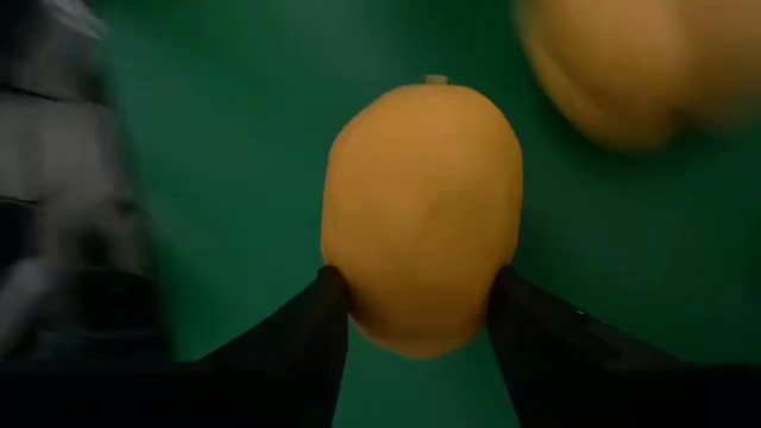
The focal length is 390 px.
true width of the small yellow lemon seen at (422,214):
2 in
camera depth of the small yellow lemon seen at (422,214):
4 in
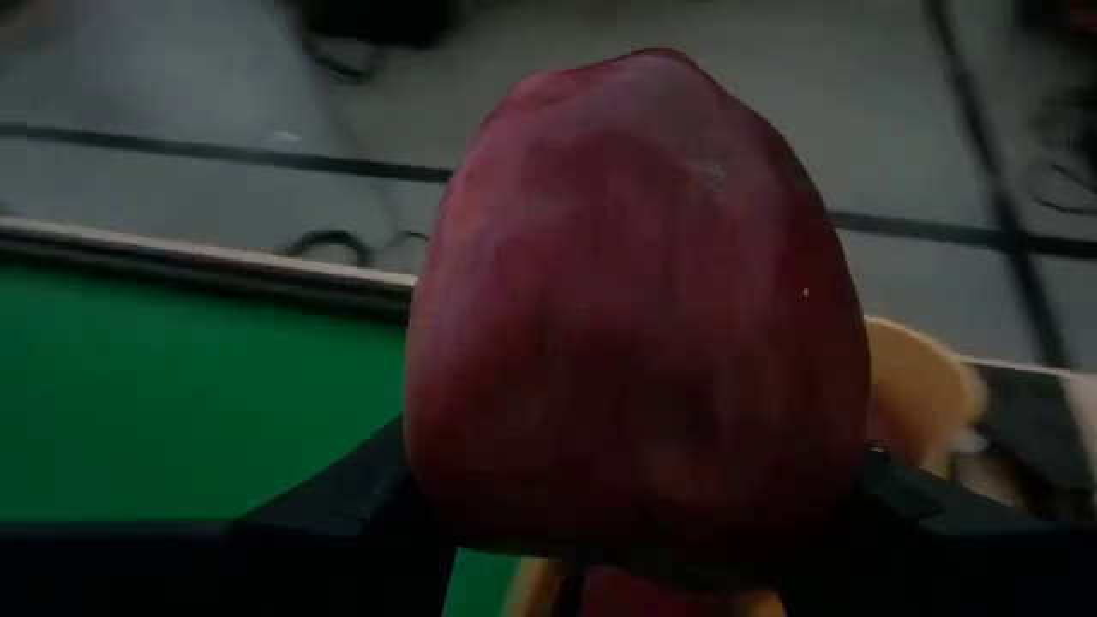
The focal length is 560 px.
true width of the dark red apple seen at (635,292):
2 in
